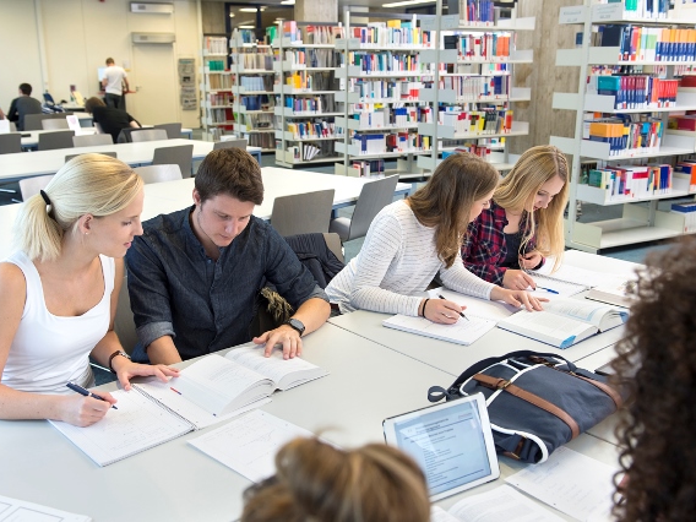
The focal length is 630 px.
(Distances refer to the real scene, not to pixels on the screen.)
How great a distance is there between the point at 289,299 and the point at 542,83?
17.3 feet

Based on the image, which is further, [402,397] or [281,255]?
[281,255]

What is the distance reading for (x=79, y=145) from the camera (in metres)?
6.36

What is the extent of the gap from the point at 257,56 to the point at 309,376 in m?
9.55

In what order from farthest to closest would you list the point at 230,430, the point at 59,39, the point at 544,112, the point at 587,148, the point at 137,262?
the point at 59,39 → the point at 544,112 → the point at 587,148 → the point at 137,262 → the point at 230,430

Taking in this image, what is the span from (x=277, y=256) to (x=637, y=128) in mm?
4234

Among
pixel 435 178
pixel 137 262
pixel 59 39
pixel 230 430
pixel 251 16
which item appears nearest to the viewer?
pixel 230 430

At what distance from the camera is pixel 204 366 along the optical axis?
1.72 meters

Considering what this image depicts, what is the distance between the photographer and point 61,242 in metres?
1.66

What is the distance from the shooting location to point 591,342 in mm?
1991

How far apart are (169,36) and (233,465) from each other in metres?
12.7

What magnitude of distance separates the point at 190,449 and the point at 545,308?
1.37 metres

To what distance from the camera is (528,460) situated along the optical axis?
1324 mm

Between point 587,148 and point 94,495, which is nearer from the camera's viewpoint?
point 94,495

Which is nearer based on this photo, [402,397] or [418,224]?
[402,397]

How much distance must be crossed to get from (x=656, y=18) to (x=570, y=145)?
1.18 meters

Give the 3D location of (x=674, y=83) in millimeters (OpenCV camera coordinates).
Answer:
(2755, -1494, 5367)

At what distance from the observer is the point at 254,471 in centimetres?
128

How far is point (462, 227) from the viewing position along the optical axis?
7.67 feet

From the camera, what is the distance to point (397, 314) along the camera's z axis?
2164 millimetres

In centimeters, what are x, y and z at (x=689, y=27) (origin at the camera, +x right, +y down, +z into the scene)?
(307, -210, 572)

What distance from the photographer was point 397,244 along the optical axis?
2.28 meters

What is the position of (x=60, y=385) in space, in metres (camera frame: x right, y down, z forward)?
(-0.78, 0.34, 1.72)
